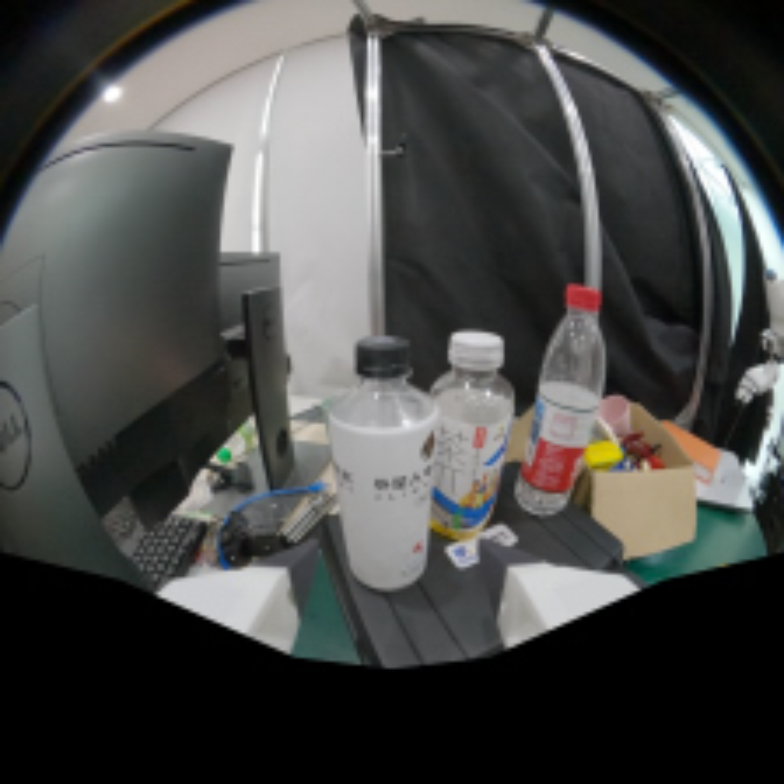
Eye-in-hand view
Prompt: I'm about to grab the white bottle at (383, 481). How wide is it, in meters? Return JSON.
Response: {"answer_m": 0.05}

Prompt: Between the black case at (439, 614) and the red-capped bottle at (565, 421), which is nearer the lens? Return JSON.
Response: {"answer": "black case"}

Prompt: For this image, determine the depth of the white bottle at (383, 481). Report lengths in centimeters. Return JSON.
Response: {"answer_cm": 16}

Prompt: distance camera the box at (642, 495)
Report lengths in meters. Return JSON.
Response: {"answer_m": 0.29}

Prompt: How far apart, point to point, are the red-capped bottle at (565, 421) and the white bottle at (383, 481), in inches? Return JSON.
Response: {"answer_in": 7}

